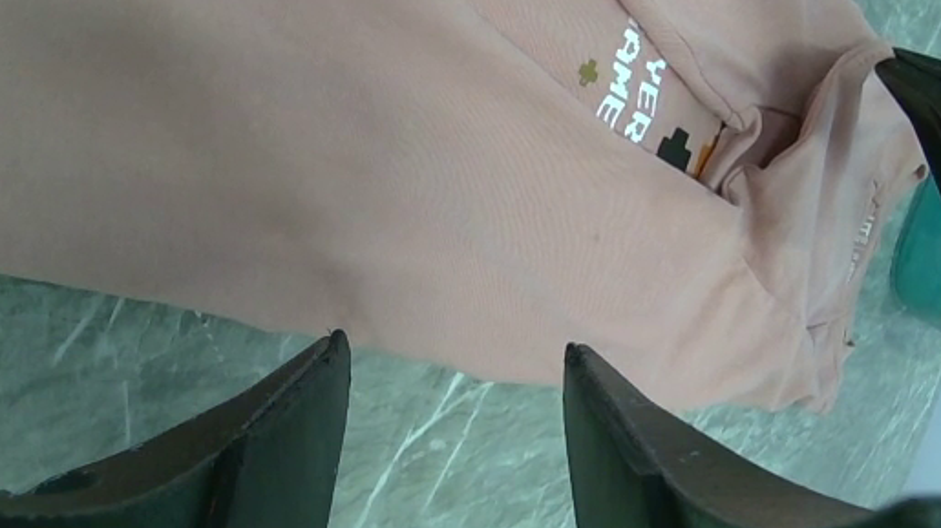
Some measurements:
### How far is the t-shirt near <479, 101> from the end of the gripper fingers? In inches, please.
Estimated at 5.0 inches.

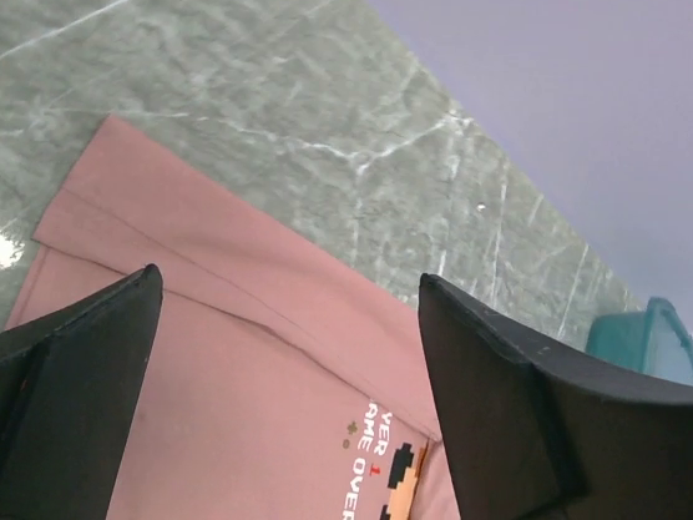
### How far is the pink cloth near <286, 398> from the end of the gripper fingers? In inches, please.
Estimated at 10.0 inches.

